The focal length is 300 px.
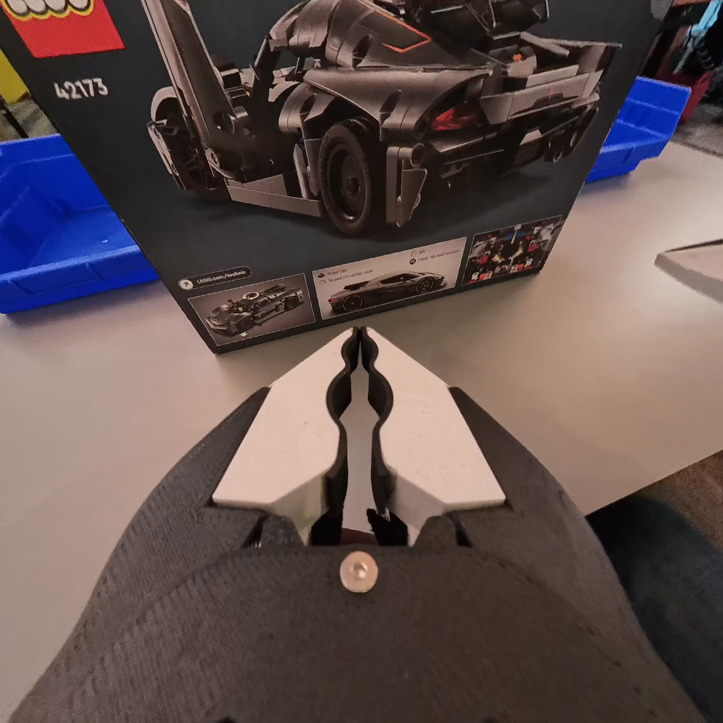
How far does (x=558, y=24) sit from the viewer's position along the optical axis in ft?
0.620

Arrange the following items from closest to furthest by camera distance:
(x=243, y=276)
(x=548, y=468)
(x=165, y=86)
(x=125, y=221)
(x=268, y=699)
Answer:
(x=268, y=699) < (x=165, y=86) < (x=125, y=221) < (x=548, y=468) < (x=243, y=276)

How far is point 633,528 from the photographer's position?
0.822 ft

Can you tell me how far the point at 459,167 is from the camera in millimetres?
237

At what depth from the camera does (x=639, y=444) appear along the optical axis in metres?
0.234

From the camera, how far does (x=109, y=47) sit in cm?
14.5

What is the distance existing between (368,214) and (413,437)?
0.216 metres

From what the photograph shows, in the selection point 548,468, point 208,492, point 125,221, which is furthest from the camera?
point 548,468

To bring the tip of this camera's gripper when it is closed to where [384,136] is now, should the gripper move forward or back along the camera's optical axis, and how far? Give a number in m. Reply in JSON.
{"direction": "forward", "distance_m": 0.055}

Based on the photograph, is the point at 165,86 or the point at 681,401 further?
the point at 681,401

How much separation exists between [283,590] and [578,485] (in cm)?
24.7

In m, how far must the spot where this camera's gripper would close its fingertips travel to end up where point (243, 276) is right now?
0.152

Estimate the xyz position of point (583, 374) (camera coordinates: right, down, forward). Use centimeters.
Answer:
(20.1, 1.2, 27.5)

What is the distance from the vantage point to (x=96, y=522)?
0.723 feet

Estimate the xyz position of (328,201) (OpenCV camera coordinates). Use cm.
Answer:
(-2.4, -12.0, 22.8)

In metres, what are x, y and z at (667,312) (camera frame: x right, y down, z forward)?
(0.318, -0.051, 0.315)

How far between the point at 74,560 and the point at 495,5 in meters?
0.436

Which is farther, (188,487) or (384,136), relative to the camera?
(384,136)

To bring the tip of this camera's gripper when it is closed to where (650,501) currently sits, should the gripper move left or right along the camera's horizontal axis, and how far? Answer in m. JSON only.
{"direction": "right", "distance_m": 0.265}

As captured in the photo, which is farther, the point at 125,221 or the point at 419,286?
the point at 419,286

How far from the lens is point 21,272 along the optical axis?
1.067ft

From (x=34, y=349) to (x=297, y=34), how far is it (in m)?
0.396

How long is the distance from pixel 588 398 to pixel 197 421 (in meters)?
0.339

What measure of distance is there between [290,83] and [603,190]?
20.71 inches

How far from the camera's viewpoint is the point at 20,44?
0.137 m

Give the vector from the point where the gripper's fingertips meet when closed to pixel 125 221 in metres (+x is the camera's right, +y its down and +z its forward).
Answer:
(-0.155, -0.077, 0.047)

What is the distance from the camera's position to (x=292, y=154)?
19.9cm
